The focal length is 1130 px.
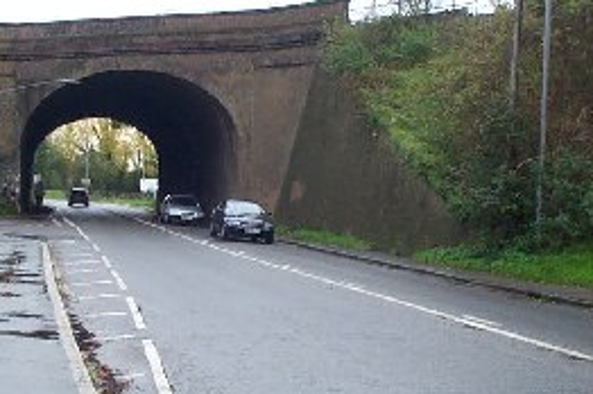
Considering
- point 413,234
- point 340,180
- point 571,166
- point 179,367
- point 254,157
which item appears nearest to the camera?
point 179,367

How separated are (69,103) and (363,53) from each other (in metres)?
22.0

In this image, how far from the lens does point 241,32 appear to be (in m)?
50.0

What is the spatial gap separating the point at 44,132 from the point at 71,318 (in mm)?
50668

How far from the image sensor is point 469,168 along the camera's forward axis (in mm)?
28752

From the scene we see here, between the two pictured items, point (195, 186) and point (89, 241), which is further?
point (195, 186)

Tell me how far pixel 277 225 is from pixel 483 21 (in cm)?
1623

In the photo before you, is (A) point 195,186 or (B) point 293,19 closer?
(B) point 293,19

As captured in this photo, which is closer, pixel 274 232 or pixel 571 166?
pixel 571 166

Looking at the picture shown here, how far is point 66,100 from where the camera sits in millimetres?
58856

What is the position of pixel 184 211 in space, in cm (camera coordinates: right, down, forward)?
(-550, 72, 5513)

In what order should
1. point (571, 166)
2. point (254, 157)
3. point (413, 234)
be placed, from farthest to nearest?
point (254, 157)
point (413, 234)
point (571, 166)

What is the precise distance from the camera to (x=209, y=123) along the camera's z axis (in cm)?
5648

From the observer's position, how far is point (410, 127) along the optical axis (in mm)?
38226

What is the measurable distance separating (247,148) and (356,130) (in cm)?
938

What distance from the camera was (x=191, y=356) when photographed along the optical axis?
1225 cm

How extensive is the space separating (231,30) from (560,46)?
72.9 ft

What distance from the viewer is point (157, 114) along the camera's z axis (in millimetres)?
65873

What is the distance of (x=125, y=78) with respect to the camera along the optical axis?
180 ft

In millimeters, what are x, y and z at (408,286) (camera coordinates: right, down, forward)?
(2248, 1815, 23114)

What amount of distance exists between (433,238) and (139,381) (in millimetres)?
23573

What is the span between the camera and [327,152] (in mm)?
43623

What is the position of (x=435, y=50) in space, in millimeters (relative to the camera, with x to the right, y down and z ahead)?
(5052, -5337, 42363)
